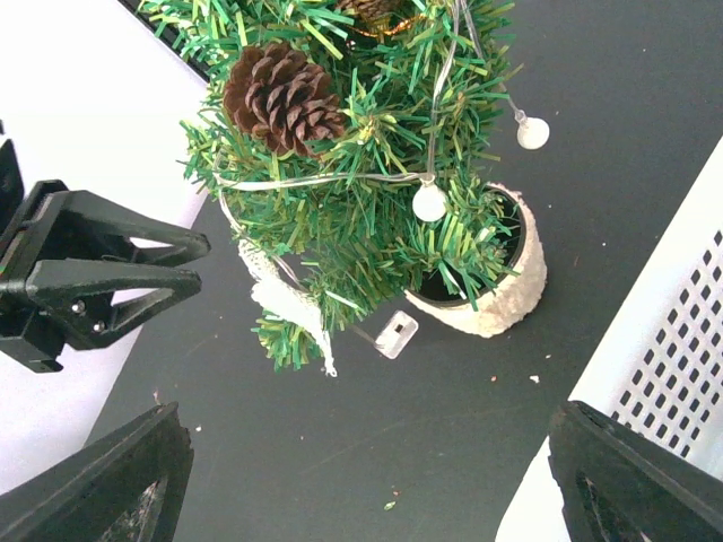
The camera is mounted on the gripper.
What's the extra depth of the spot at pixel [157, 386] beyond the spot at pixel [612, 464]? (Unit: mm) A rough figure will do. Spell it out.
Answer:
Five hundred eight millimetres
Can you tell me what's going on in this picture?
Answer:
A small artificial Christmas tree decorated with pinecones and string lights lies tipped over on a dark surface, with a black gripper reaching in from the left.
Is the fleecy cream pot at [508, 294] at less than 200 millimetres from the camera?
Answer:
Nope
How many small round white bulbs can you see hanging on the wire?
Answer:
There are two round white bulbs.
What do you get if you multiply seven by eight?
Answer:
Fifty-six
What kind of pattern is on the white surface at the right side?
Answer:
It has rows of small dark slots or holes.
